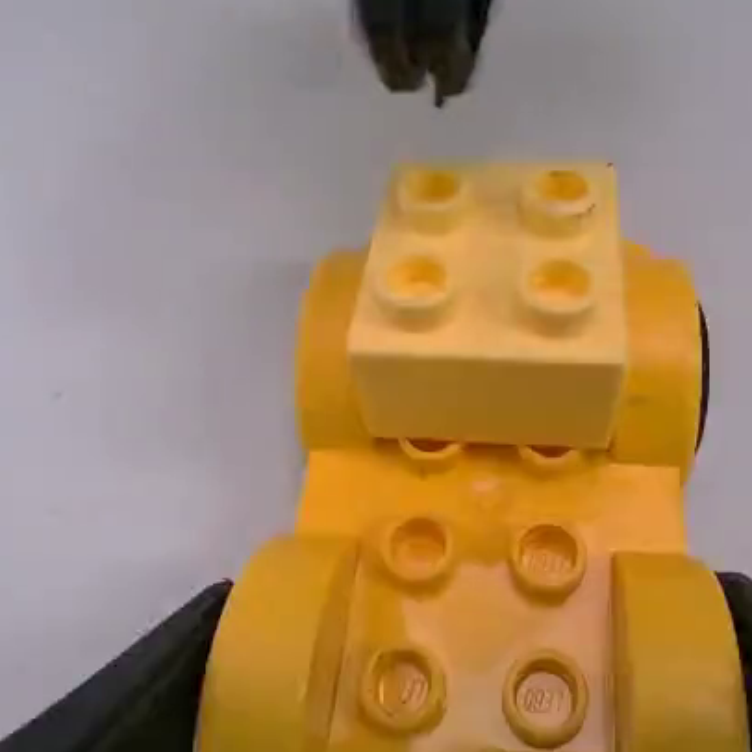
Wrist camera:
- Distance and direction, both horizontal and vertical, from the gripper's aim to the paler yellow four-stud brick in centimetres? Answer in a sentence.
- Translate 0.1cm right and 3.7cm up.
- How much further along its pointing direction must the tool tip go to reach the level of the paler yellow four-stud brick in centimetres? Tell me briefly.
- Around 0.7cm to go.
